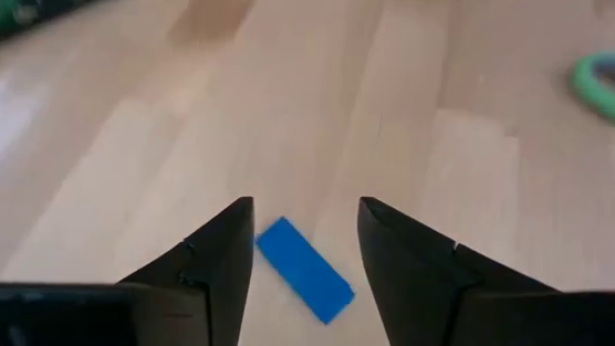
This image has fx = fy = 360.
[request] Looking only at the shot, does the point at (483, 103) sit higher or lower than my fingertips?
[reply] Higher
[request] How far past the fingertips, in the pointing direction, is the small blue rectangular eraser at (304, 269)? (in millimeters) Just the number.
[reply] 44
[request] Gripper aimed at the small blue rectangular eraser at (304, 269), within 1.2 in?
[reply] No
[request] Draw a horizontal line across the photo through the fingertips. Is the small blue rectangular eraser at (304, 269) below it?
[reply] Yes
